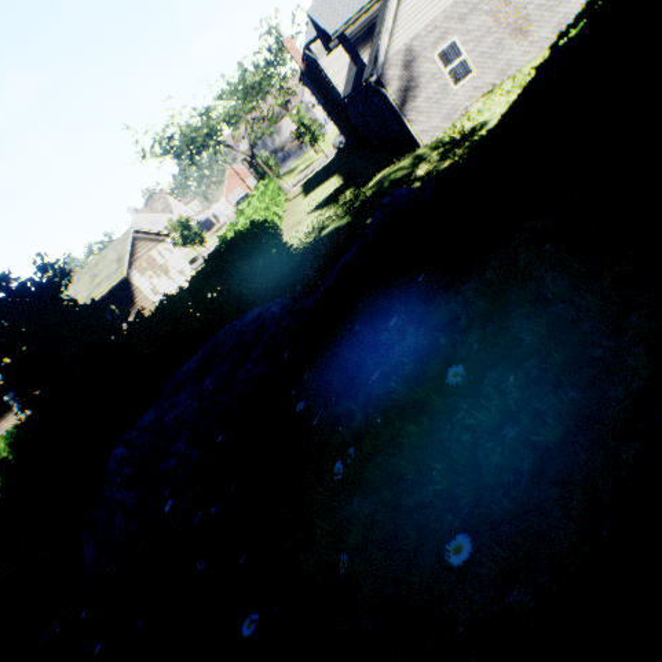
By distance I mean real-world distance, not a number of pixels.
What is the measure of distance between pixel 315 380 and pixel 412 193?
108 inches

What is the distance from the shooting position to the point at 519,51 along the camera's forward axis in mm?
16265

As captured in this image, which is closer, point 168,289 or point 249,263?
point 249,263

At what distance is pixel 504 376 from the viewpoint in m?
1.38

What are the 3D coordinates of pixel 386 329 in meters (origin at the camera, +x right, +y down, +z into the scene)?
(0.27, -0.01, 2.16)

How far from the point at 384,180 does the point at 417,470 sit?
16.3 metres

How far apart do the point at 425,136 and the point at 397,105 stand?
1703 millimetres

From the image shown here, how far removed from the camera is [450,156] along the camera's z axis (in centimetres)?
1399

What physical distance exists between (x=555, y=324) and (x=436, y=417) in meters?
0.50

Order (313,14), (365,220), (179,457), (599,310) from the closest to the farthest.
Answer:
(599,310)
(179,457)
(365,220)
(313,14)

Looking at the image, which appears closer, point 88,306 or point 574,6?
point 88,306

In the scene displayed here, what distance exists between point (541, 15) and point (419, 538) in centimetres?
2061

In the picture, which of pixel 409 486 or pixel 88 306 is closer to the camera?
pixel 409 486

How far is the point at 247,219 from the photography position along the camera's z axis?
22652 millimetres

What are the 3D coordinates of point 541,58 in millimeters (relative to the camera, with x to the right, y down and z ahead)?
(7622, -9883, 15365)

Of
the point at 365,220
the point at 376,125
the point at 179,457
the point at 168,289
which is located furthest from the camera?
the point at 168,289

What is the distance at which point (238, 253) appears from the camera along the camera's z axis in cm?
1503

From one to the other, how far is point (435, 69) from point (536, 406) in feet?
60.9

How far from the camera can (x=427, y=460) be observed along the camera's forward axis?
140 cm

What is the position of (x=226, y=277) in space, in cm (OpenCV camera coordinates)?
(-373, -194, 1551)

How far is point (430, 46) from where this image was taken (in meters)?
15.9

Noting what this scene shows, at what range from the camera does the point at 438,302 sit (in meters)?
2.08

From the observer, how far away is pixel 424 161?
15409 millimetres
